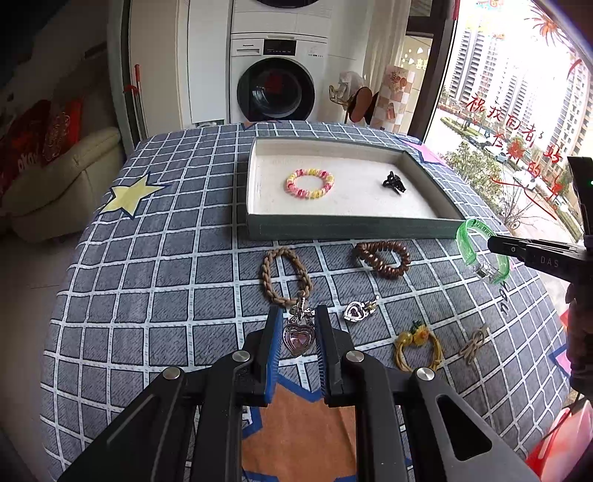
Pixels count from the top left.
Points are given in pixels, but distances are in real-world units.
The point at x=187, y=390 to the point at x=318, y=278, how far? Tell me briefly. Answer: About 0.164 m.
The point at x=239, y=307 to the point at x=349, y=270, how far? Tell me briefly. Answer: About 0.110 m.
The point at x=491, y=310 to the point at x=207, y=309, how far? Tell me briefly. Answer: About 0.317 m.
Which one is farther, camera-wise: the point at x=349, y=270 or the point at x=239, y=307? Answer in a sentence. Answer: The point at x=349, y=270 sits farther back.
